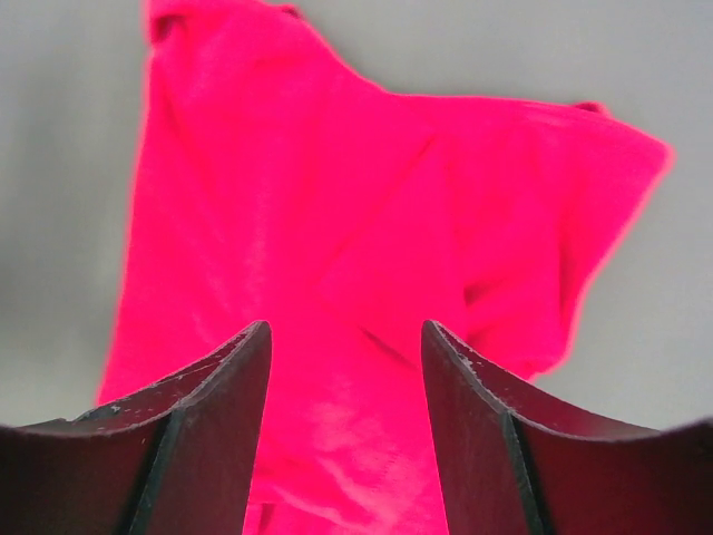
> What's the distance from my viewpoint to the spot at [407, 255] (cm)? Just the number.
19.8
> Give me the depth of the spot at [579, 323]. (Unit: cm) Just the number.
21.8
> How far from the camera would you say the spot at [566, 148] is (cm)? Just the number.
19.7
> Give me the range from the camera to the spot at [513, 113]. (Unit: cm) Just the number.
19.6
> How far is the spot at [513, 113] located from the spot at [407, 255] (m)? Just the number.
0.080
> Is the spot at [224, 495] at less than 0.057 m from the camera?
No.
